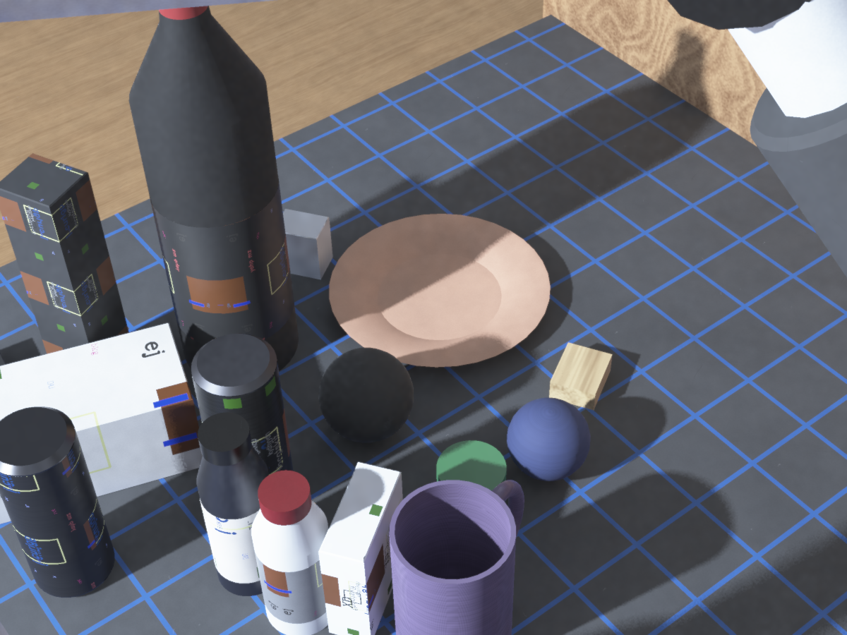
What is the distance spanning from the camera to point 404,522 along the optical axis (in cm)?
78.4

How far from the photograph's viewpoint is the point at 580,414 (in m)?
0.899

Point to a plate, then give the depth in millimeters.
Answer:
[440, 290], 1047 millimeters

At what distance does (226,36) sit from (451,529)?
0.335m

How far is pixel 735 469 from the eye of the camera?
0.920 m

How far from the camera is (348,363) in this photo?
2.986 ft

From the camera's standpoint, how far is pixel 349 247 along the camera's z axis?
1.070m

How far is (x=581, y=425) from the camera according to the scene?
891mm

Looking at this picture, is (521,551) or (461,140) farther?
(461,140)

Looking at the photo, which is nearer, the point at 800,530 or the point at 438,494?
the point at 438,494

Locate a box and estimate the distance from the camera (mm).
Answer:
(61,253), 864 mm

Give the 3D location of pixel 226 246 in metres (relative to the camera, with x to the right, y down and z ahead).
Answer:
(-0.132, -0.047, 0.890)

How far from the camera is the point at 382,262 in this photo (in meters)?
1.066

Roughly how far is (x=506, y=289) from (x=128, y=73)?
153.9 centimetres

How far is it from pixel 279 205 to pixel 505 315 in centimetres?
20.7

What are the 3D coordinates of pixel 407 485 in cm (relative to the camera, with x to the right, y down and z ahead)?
(-1.1, 11.6, 91.7)

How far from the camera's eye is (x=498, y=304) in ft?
3.394

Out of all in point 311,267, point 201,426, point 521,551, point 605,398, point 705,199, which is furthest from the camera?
point 705,199

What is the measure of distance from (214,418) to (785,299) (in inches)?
19.10
